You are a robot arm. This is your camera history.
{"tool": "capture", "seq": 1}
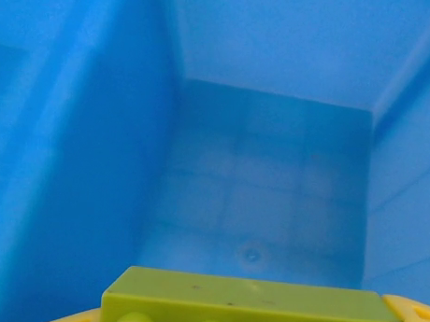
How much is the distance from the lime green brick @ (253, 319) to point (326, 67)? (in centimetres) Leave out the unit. 18.3
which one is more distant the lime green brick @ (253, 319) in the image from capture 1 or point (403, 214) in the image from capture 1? point (403, 214) in the image from capture 1
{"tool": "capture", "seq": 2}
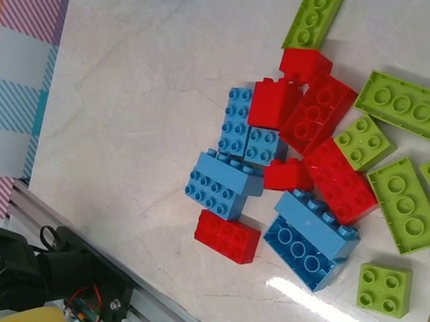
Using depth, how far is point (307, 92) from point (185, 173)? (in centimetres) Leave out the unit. 17.3
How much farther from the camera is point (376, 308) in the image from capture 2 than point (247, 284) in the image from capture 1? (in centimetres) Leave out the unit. 16.5
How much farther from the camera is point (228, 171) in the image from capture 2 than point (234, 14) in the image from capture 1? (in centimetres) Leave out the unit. 13.4
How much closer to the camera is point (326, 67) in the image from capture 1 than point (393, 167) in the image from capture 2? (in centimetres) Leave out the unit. 4.0
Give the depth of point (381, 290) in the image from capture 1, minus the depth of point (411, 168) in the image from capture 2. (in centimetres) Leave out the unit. -7.0
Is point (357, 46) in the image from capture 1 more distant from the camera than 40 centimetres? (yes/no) No
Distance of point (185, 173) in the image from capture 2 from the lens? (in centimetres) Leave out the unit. 41.6
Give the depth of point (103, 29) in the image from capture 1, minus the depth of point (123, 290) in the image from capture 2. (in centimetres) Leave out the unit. -31.2
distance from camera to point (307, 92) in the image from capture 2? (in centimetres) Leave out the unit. 29.9
